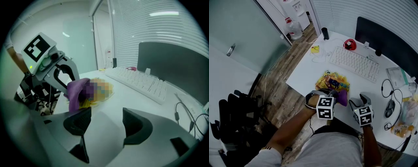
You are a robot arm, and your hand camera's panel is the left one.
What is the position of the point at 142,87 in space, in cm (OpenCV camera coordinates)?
(14.4, 1.5, 16.3)

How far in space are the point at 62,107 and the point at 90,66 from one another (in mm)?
1566

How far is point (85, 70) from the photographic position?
151.7 centimetres

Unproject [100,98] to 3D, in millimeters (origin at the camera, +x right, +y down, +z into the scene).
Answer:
(-16, 52, 166)

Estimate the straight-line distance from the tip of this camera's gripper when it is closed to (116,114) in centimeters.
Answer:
4.4

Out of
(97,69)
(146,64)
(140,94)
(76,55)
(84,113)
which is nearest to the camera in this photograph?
(84,113)

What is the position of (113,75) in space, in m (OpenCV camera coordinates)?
(0.049, -0.051, 0.290)

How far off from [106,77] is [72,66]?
0.759 feet

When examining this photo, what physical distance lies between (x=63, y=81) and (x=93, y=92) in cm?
182.3

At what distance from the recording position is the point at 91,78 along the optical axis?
32.8 centimetres

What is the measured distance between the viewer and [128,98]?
0.509ft

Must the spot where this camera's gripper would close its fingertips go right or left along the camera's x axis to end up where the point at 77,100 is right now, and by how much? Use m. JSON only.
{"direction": "left", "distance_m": 0.053}

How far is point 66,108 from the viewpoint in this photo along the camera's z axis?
0.129 meters

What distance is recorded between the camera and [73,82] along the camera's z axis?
0.110 m

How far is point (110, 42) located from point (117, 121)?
6.676 feet

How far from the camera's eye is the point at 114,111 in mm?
121

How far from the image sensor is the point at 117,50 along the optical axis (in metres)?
0.593

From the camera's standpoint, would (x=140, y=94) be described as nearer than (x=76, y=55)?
Yes

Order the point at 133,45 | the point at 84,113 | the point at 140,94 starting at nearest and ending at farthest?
the point at 84,113, the point at 140,94, the point at 133,45

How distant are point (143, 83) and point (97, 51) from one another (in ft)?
5.681

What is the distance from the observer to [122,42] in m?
0.462

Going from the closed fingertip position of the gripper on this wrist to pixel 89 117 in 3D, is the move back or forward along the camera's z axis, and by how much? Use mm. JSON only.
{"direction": "back", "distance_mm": 28}

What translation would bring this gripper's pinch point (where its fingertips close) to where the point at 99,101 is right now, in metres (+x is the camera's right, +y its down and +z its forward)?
(-0.013, 0.005, 0.049)

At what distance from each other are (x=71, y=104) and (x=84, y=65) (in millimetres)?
1587

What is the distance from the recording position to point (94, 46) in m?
1.273

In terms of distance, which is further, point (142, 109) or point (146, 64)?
point (146, 64)

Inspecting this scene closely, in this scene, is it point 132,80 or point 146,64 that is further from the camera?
point 146,64
